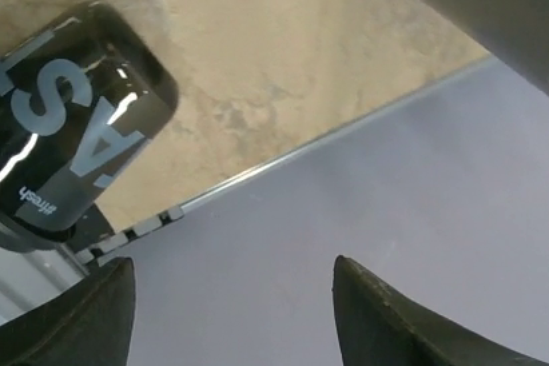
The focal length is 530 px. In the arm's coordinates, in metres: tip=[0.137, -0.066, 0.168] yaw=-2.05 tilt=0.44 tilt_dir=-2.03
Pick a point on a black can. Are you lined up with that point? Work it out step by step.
Black can: at (39, 127)
Spot straight below the gripper: (115, 42)
Offset right in the picture ≈ -0.040 m
Offset up in the picture ≈ -0.020 m
Picture right, in the arm's axes = (cos(yaw), sin(yaw)) = (cos(-2.05), sin(-2.05)) = (-0.461, -0.887)
Picture up, in the arm's axes = (-sin(yaw), cos(yaw)) = (0.887, -0.461)
Move = offset right × picture right + offset up × picture up = -0.040 × (-0.461, -0.887) + (-0.020) × (0.887, -0.461) = (0.001, 0.045) m
Goal = tip + move = (0.137, -0.066) + (0.001, 0.045) = (0.138, -0.021) m
Length of the move = √(0.001² + 0.045²) = 0.045 m
Lined up (within 0.02 m)? 0.045 ≥ 0.02, so no
